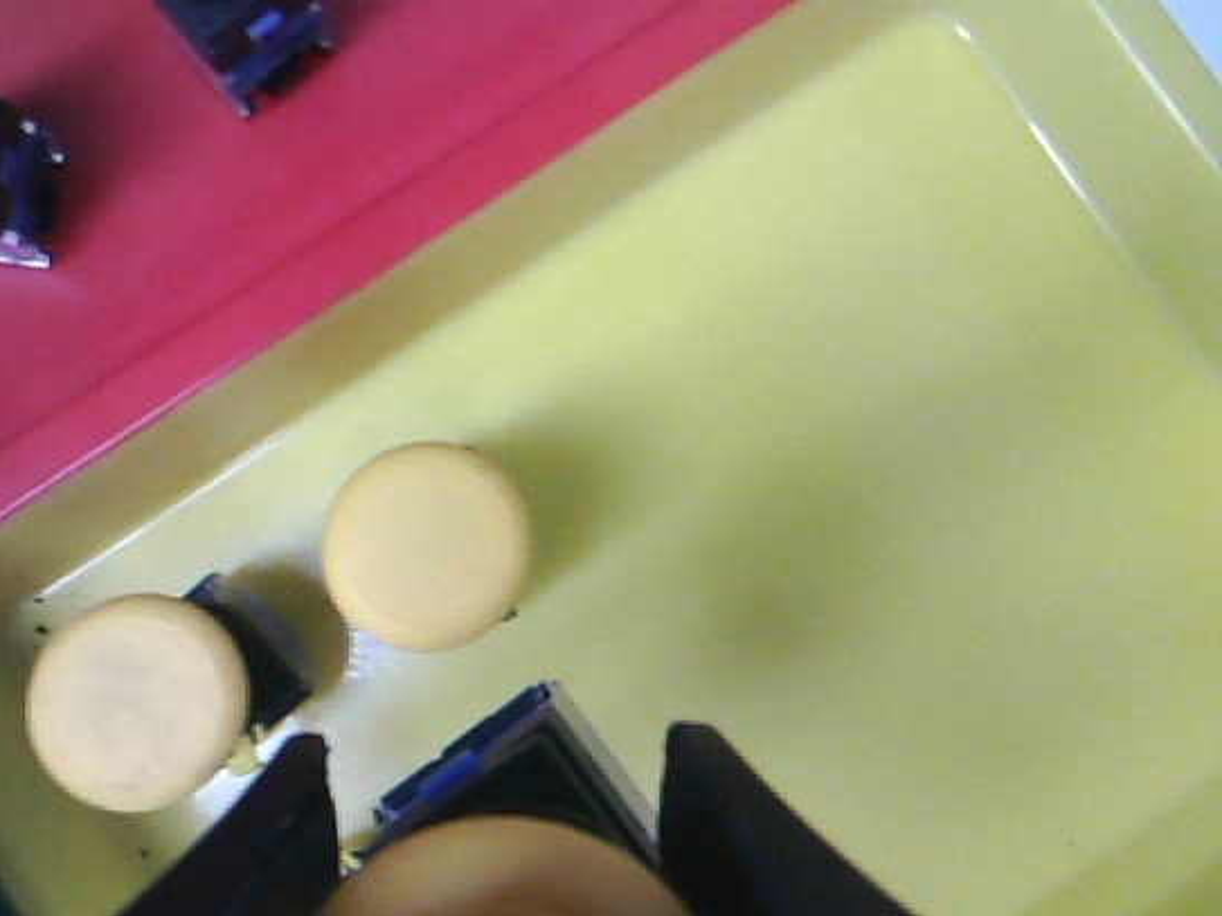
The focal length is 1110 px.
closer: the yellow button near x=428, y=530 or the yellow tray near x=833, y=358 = The yellow button.
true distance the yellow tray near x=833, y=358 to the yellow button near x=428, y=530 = 0.129 metres.
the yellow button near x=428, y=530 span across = 0.037 metres.
